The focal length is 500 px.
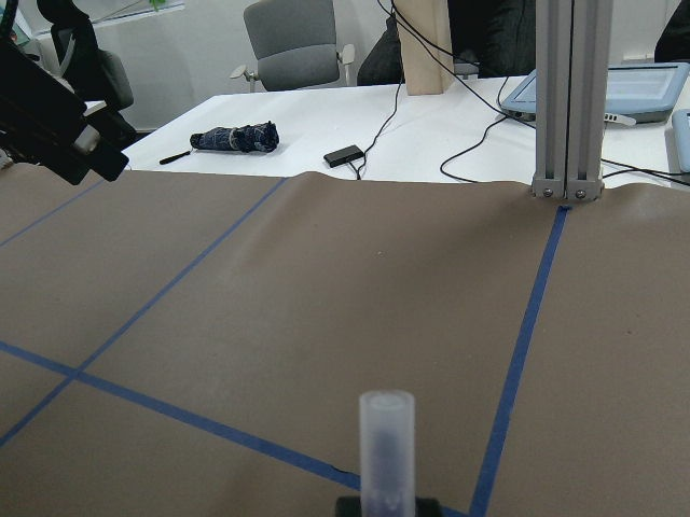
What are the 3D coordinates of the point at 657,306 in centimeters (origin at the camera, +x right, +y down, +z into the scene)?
(25.4, 4.1, 40.4)

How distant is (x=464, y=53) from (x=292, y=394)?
3.981 feet

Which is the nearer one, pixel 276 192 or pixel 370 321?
pixel 370 321

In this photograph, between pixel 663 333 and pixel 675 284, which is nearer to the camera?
pixel 663 333

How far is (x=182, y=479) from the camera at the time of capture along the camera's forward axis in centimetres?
37.1

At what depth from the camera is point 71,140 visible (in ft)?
1.096

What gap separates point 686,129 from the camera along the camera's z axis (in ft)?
2.489

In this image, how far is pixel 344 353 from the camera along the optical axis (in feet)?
1.444

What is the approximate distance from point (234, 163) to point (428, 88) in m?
0.500

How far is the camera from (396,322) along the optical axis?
0.457 m

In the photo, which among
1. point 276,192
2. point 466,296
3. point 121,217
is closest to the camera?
point 466,296

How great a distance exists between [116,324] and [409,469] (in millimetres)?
488

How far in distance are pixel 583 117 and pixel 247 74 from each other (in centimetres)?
228.1

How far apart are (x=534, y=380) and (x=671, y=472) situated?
0.328 feet

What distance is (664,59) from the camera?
1.202 m

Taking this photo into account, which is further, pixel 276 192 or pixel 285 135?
pixel 285 135

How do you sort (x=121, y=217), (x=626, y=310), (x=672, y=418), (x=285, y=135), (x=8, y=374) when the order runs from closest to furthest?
1. (x=672, y=418)
2. (x=626, y=310)
3. (x=8, y=374)
4. (x=121, y=217)
5. (x=285, y=135)

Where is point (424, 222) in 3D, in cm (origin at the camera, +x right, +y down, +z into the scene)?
(9.2, -4.0, 57.8)

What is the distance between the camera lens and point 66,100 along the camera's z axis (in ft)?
1.077

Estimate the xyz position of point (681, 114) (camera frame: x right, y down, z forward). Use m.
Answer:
(0.544, -0.229, 0.799)

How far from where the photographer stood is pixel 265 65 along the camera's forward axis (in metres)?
2.485

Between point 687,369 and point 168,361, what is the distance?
1.429 ft

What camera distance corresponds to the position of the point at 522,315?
430mm
